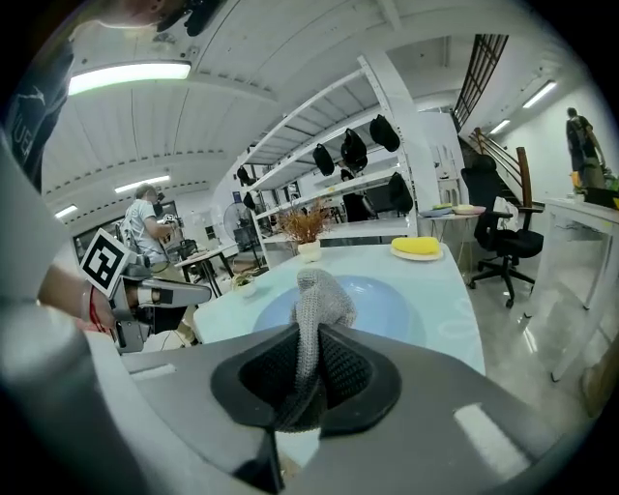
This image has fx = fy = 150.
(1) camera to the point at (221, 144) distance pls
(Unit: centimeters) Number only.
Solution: 241.1
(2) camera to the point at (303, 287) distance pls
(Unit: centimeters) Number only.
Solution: 11.9
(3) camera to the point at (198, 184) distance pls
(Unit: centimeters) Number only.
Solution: 364.9
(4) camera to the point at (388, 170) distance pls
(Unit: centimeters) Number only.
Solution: 83.2
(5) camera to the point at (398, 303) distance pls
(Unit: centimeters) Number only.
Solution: 20.4
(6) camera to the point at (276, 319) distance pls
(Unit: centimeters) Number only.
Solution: 26.4
